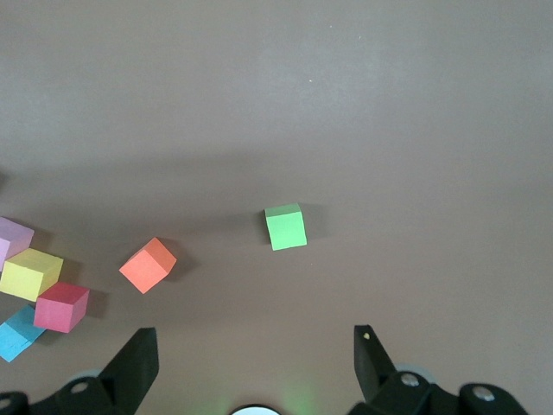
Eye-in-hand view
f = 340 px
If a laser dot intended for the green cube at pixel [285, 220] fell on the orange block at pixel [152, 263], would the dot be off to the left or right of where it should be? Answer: left
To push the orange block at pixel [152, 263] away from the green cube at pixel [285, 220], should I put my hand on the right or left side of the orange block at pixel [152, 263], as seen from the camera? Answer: right
